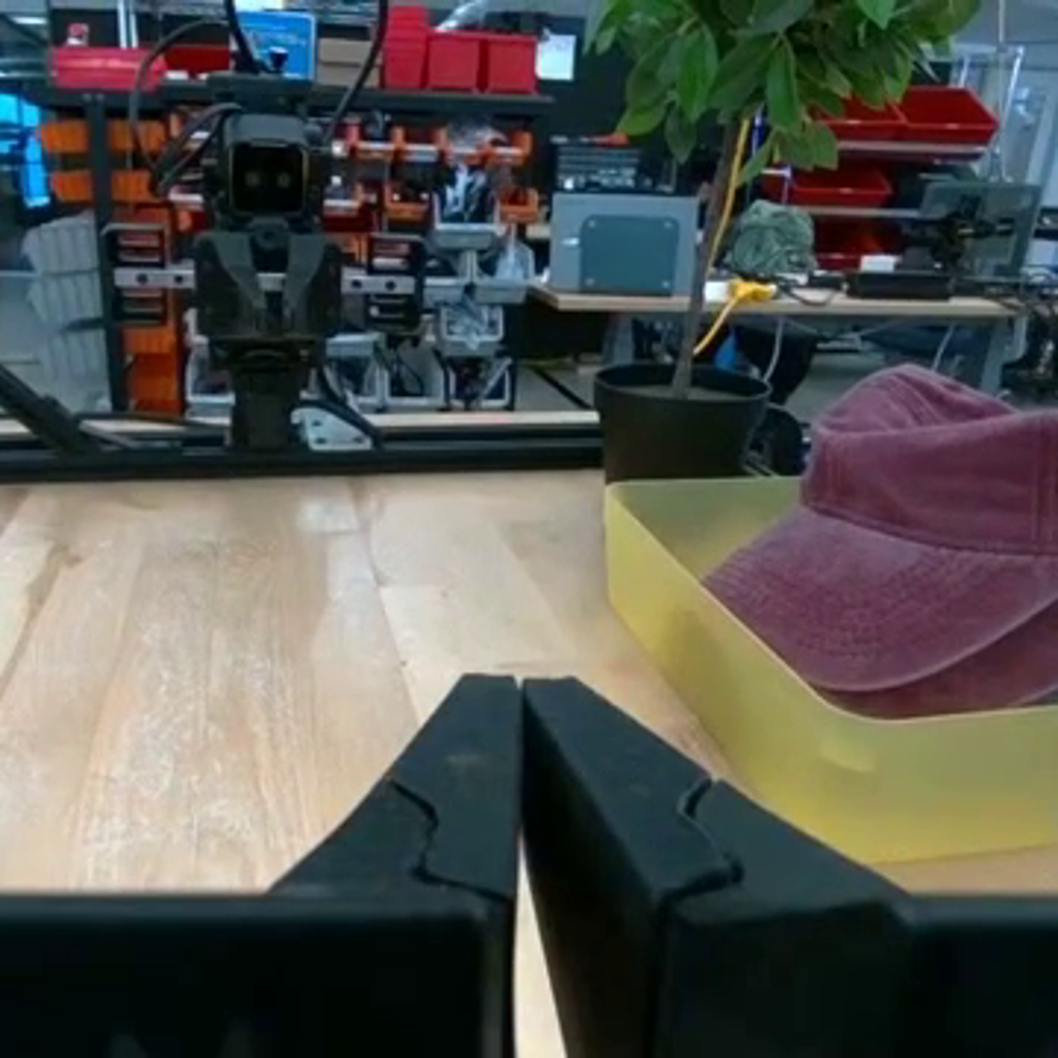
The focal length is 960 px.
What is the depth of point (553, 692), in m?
0.098
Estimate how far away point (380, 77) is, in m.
2.220
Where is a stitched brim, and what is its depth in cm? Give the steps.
Location: (871, 606)
Edge pixels: (883, 689), (908, 541)
Size in pixels = sqrt((908 - 883)^2 + (689 - 541)^2) = 150 px
True size: about 6.2 cm
Depth = focal length * true size / size in pixels = 960 * 6.2 / 150 = 39.7 cm
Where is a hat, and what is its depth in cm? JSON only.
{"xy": [983, 509], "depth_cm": 37.2}
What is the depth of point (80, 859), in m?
0.340
